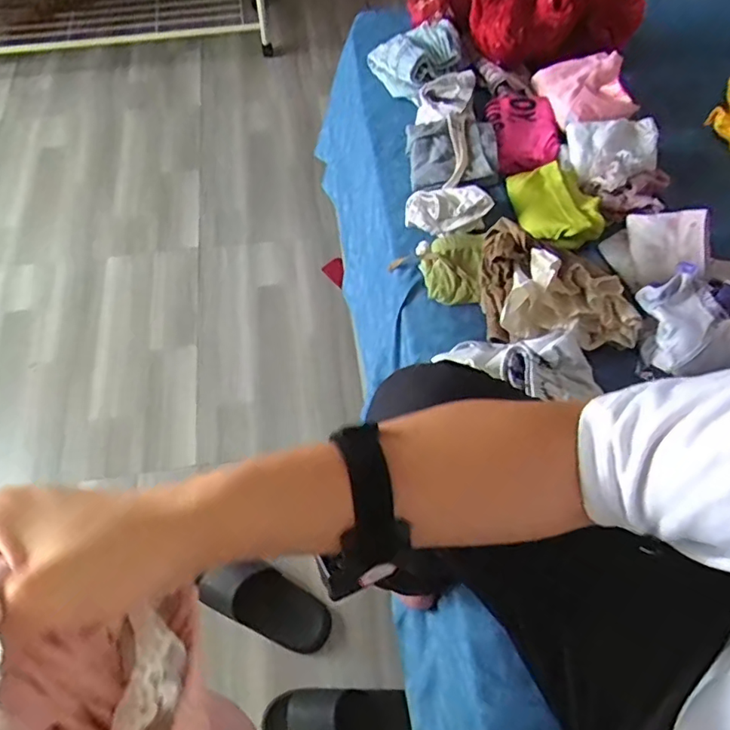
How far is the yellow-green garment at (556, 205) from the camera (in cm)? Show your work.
Edges: (542, 166), (575, 249)
Actual size ≈ 13.3 cm
Apparent size = √((575 - 542)² + (249 - 166)²) = 89 px
Focal length ≈ 550 px
Depth = focal length × actual size / apparent size = 550 × 13.3 / 89 = 82.2 cm
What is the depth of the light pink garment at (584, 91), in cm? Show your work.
Edges: (531, 84), (622, 63)
Actual size ≈ 15.5 cm
Apparent size = √((622 - 531)² + (84 - 63)²) = 93 px
Depth = focal length × actual size / apparent size = 550 × 15.5 / 93 = 91.7 cm
